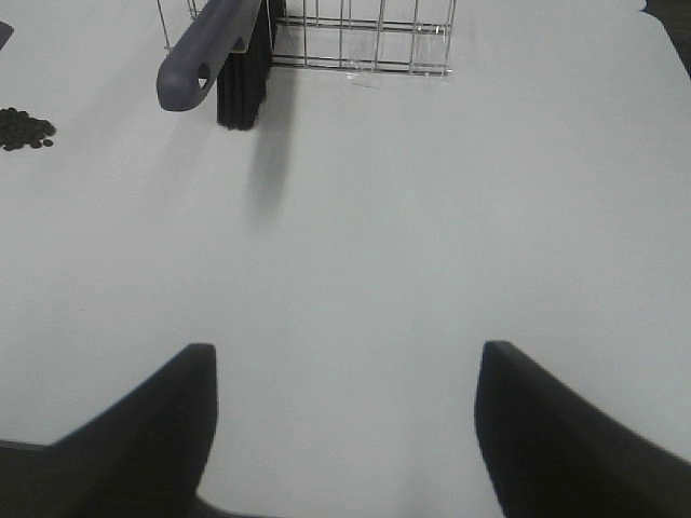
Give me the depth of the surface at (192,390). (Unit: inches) Approx. 3.9in
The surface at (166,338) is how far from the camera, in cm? Approx. 37.2cm
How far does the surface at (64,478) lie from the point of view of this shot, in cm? Approx. 6.8cm
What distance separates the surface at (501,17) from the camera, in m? Approx. 0.636m
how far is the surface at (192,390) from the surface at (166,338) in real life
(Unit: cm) Approx. 29.1cm
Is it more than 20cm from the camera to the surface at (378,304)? Yes
